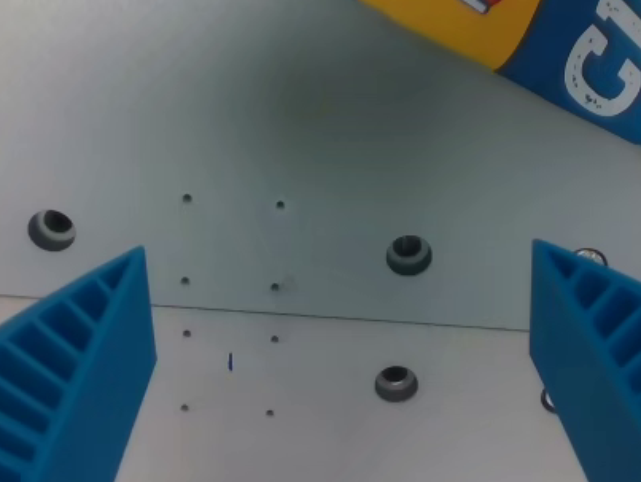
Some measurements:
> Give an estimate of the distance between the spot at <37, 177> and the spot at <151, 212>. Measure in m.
0.040 m
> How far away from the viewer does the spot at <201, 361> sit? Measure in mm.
364 mm
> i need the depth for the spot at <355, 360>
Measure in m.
0.366 m
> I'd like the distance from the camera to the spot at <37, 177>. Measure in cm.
33.1 cm
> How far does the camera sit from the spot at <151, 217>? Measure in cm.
33.9 cm
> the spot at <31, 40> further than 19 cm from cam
Yes
